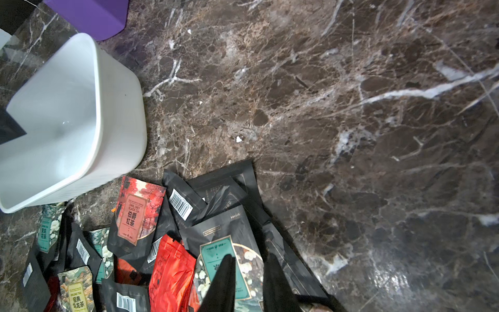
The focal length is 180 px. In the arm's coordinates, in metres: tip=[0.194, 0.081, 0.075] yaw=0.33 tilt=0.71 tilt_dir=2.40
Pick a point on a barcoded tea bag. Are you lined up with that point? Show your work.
Barcoded tea bag: pixel (84, 256)
Going straight down, the gripper lands at: (275, 232)
Error right in the image ≈ -0.267 m
Error up in the image ≈ -0.052 m
Image right, in the arm's axes = (cos(yaw), sin(yaw)) = (cos(0.33), sin(0.33)) = (0.946, 0.324)
Image up, in the arm's axes = (-sin(yaw), cos(yaw)) = (-0.324, 0.946)
Move = error right × image right + error up × image up = -0.267 × (0.946, 0.324) + (-0.052) × (-0.324, 0.946) = (-0.236, -0.136) m
Goal = tip + move = (0.194, 0.081) + (-0.236, -0.136) = (-0.042, -0.055) m
Length of the move = √((-0.236)² + (-0.136)²) = 0.272 m
Lined up (within 0.02 m)? 0.272 ≥ 0.02, so no
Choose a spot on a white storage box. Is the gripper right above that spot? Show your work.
White storage box: pixel (77, 108)
Going straight down, the gripper lands at: (275, 232)
Error right in the image ≈ -0.318 m
Error up in the image ≈ 0.152 m
Image right, in the arm's axes = (cos(yaw), sin(yaw)) = (cos(0.33), sin(0.33)) = (0.946, 0.324)
Image up, in the arm's axes = (-sin(yaw), cos(yaw)) = (-0.324, 0.946)
Move = error right × image right + error up × image up = -0.318 × (0.946, 0.324) + 0.152 × (-0.324, 0.946) = (-0.350, 0.041) m
Goal = tip + move = (0.194, 0.081) + (-0.350, 0.041) = (-0.156, 0.122) m
Length of the move = √((-0.350)² + 0.041²) = 0.352 m
Lined up (within 0.02 m)? 0.352 ≥ 0.02, so no
